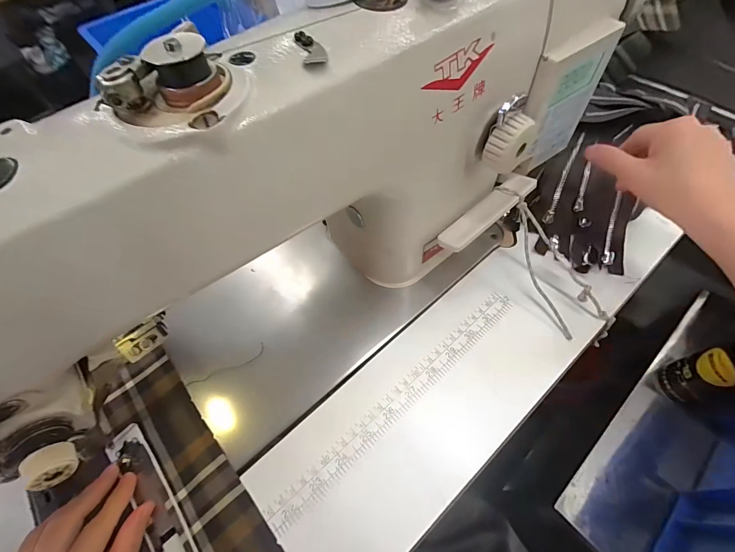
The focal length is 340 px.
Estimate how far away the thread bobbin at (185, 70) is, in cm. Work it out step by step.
Opposite edges: (164, 35), (201, 100)
Real size ≈ 3.1 cm
Apparent size = √((201 - 164)² + (100 - 35)²) = 75 px
Distance from the camera = focal length × real size / apparent size = 340 × 3.1 / 75 = 14.1 cm
